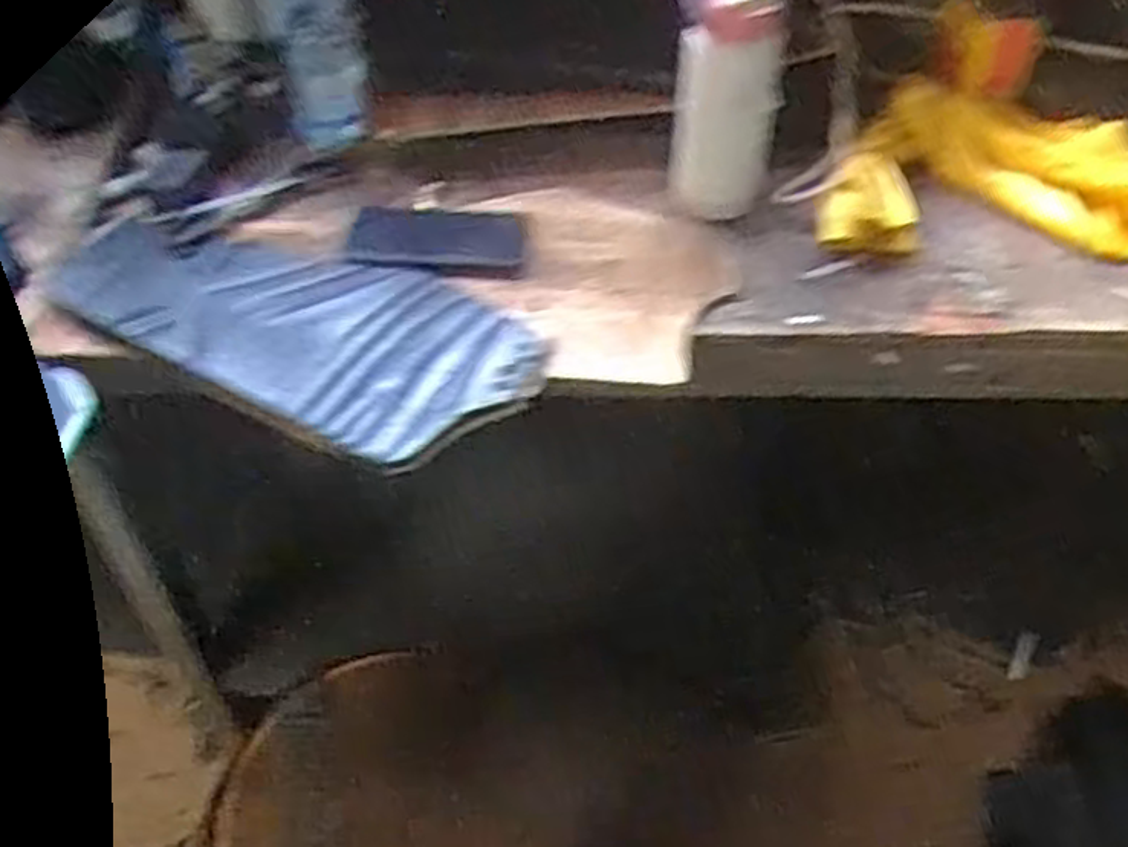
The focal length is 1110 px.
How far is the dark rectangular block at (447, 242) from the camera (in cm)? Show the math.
Opposite edges: (346, 238), (527, 247)
Real size ≈ 16.3 cm
Size in the image = √((527 - 346)² + (247 - 238)²) = 181 px
Distance = focal length × real size / size in the image = 1110 × 16.3 / 181 = 100.0 cm
